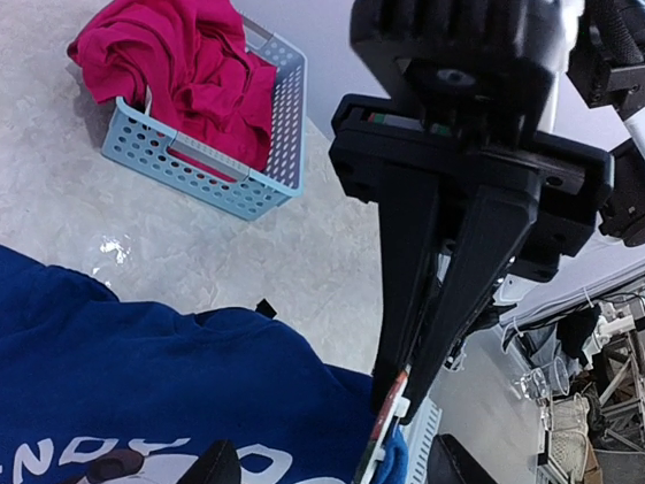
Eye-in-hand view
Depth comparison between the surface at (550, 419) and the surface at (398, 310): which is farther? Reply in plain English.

The surface at (550, 419).

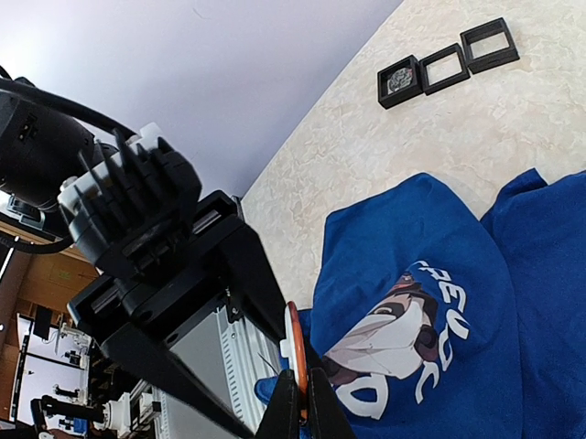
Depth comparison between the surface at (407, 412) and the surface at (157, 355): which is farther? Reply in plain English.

The surface at (407, 412).

